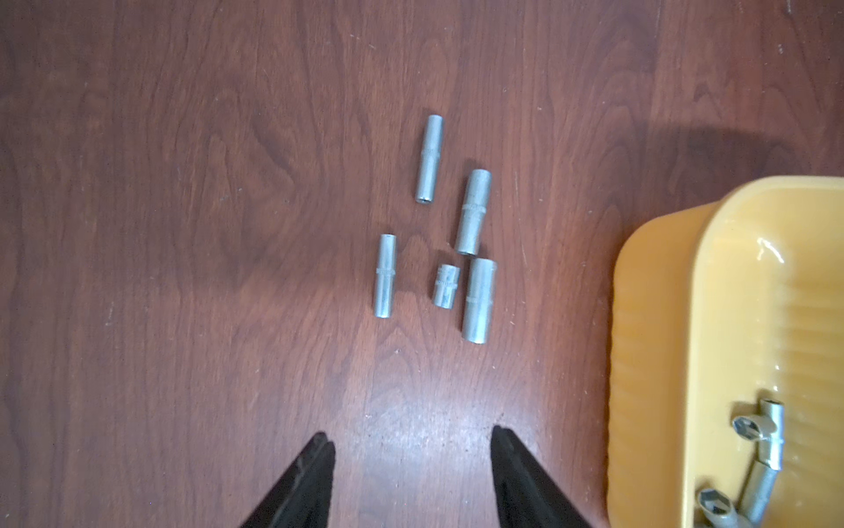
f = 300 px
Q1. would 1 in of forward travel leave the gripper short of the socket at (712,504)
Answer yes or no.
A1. Yes

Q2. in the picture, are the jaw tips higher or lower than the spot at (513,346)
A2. Lower

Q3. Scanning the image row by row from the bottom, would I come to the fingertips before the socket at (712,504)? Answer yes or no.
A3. No

